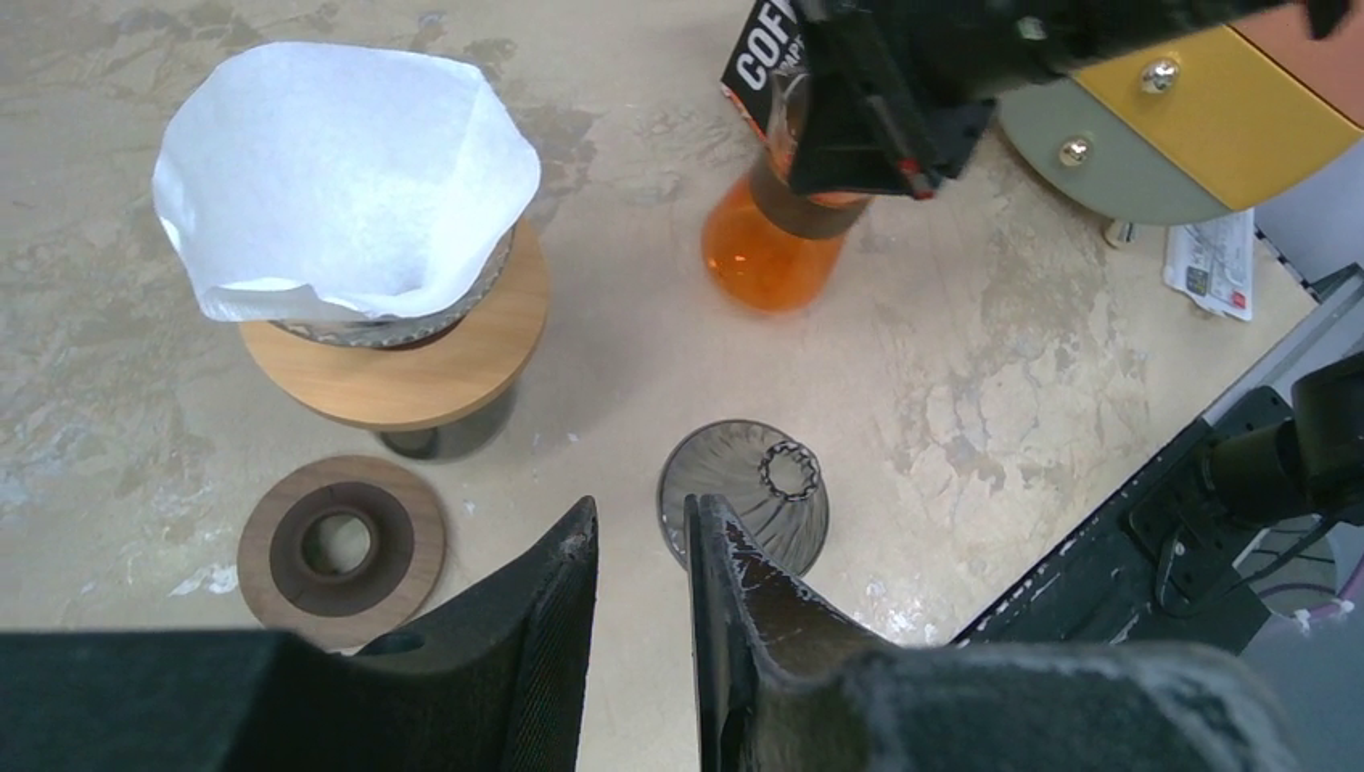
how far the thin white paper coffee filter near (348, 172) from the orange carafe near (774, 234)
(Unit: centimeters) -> 23.1 cm
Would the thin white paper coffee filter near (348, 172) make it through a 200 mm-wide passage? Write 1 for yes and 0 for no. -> 1
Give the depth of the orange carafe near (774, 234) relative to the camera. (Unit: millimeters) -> 398 mm
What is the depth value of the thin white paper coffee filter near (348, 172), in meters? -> 0.239 m
